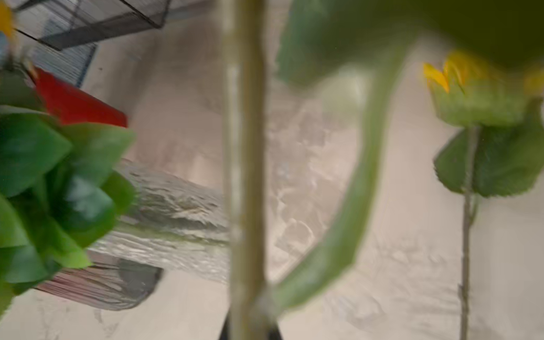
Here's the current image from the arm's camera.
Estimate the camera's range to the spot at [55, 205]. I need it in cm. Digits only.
21
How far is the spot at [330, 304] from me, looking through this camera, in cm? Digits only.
33
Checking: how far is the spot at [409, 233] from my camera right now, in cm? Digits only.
31
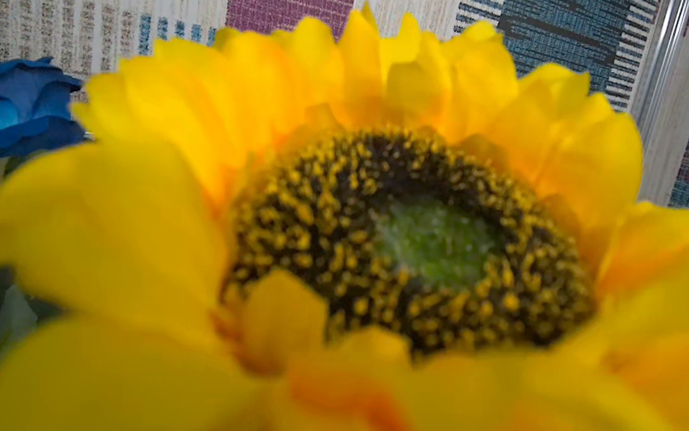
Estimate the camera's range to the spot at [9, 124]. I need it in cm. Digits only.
20
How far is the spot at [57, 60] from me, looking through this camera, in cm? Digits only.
44
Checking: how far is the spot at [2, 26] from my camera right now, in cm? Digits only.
41
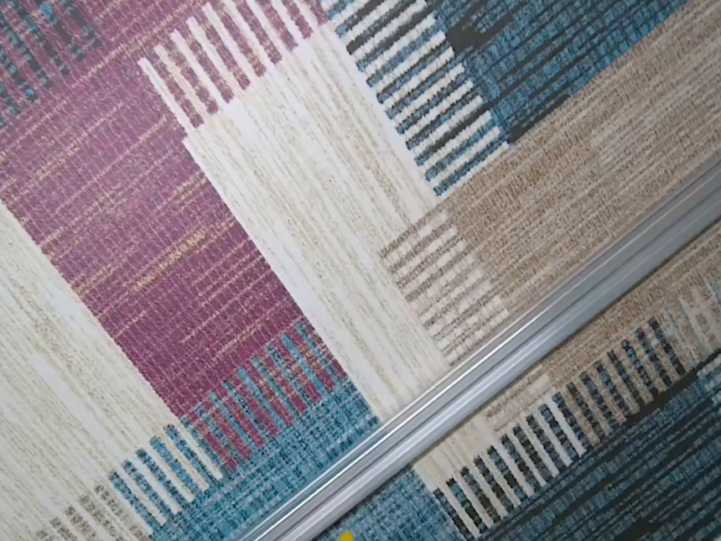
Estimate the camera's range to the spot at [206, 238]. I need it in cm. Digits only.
45
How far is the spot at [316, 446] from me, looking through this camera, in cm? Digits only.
48
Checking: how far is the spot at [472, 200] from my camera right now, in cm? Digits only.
49
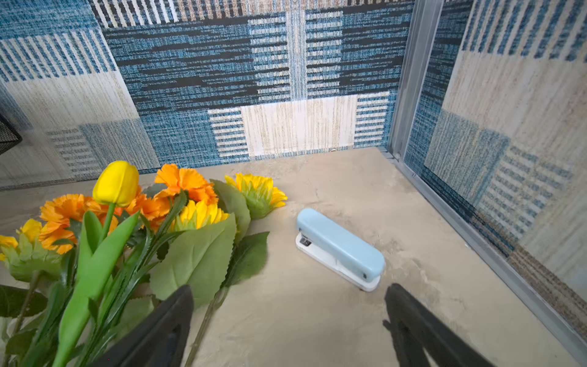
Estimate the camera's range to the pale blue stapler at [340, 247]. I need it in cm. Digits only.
22
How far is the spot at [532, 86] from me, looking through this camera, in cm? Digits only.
24
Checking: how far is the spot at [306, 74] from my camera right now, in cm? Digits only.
42
